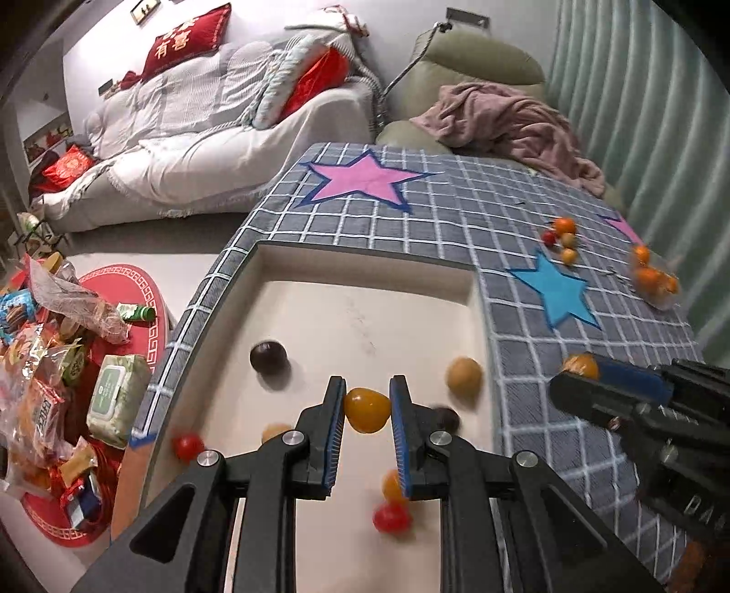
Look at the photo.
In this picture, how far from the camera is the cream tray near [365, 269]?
~25.5 centimetres
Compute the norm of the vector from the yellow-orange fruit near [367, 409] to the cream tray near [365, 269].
~16.4 centimetres
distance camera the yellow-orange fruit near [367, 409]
~11.1 centimetres
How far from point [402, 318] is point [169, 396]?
~20.4 centimetres
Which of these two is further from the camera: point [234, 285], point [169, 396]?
point [234, 285]
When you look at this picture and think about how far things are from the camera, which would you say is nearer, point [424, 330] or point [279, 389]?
point [279, 389]
